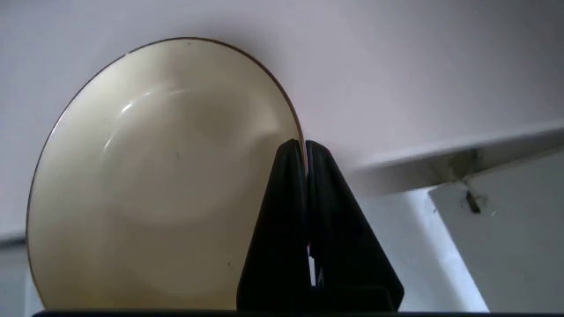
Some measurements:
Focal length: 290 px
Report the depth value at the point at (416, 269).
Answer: 49.1 centimeters.
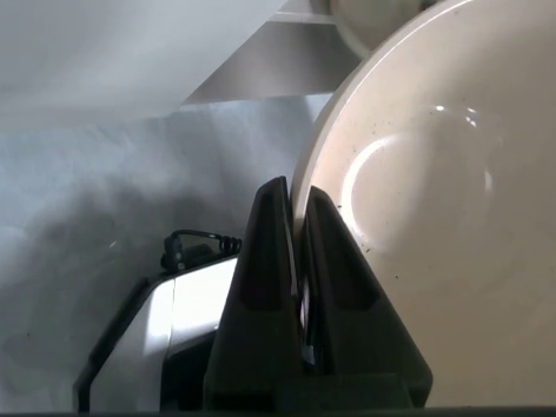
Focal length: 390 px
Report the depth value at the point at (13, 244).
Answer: 58.0 centimeters.
